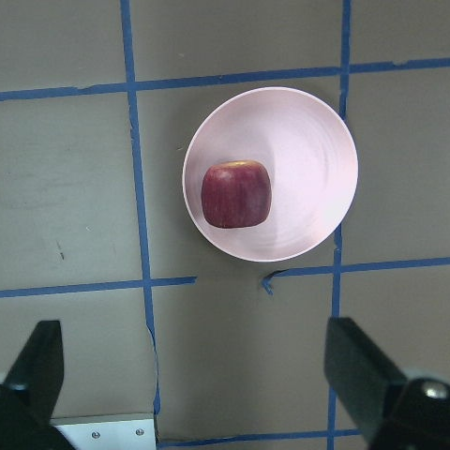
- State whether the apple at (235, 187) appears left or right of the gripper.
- right
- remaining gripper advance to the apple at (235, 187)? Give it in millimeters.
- roughly 295 millimeters
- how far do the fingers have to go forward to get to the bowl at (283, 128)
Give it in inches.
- roughly 14.3 inches
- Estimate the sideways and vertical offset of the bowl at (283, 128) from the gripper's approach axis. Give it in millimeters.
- 119 millimeters right, then 74 millimeters up
